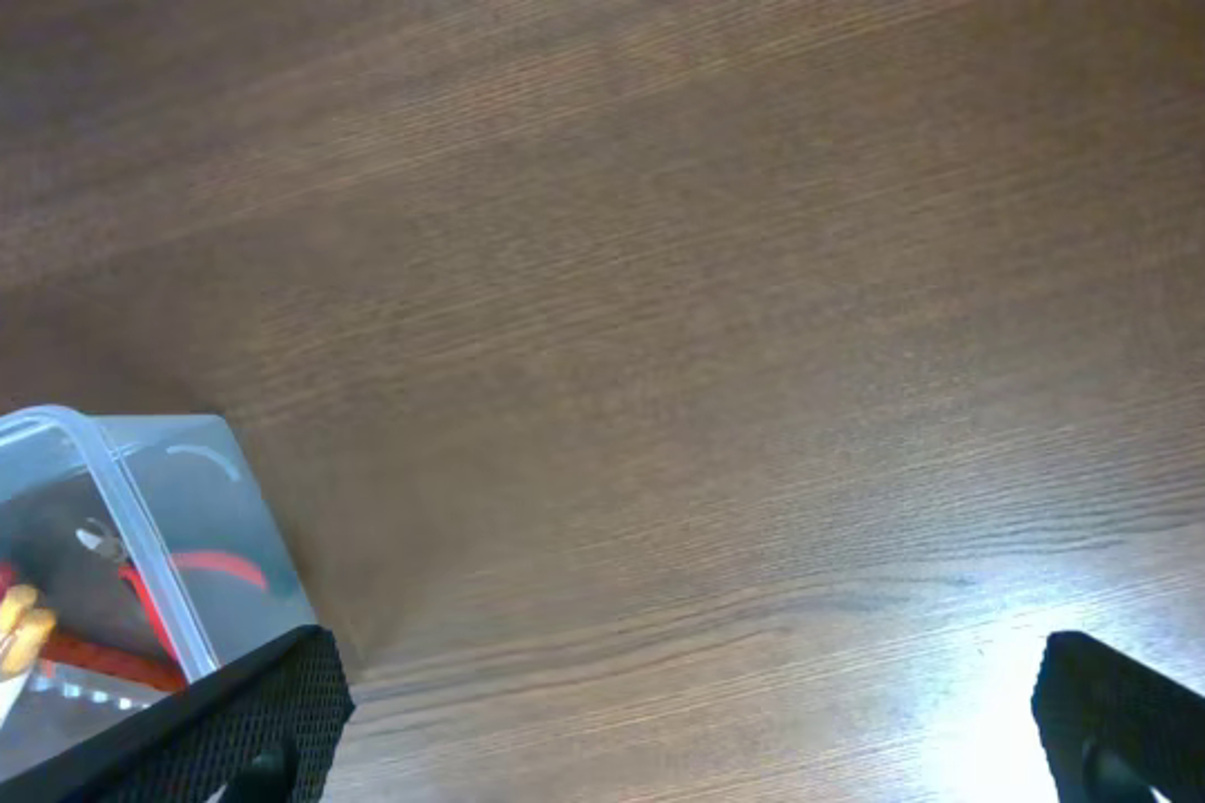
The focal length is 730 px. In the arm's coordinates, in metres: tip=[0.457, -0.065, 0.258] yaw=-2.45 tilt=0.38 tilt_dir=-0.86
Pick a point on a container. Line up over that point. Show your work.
Container: pixel (121, 511)
Spot straight below the gripper: (690, 442)
Error right in the image ≈ -0.214 m
Error up in the image ≈ -0.017 m
Image right, in the arm's axes = (cos(yaw), sin(yaw)) = (cos(-2.45), sin(-2.45)) = (-0.770, -0.638)
Image up, in the arm's axes = (-sin(yaw), cos(yaw)) = (0.638, -0.770)
Move = error right · image right + error up · image up = -0.214 · (-0.770, -0.638) + (-0.017) · (0.638, -0.770) = (0.154, 0.150) m
New position = tip + move = (0.457, -0.065) + (0.154, 0.150) = (0.611, 0.085) m
Distance to move = √(0.154² + 0.150²) = 0.215 m
Lined up before the move (within 0.02 m)? 0.215 ≥ 0.02, so no
